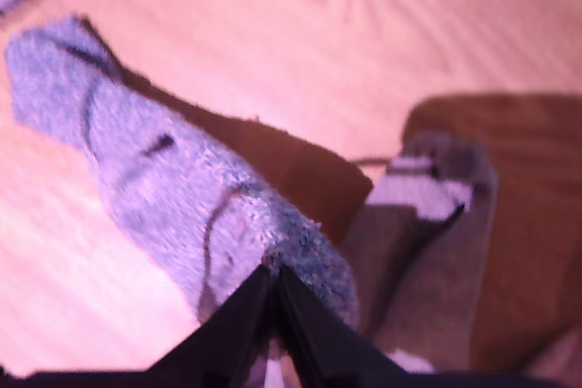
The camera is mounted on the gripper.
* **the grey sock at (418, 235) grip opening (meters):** 0.059
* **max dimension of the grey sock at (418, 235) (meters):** 0.094
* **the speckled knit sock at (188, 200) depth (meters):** 0.214
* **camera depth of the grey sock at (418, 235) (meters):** 0.198
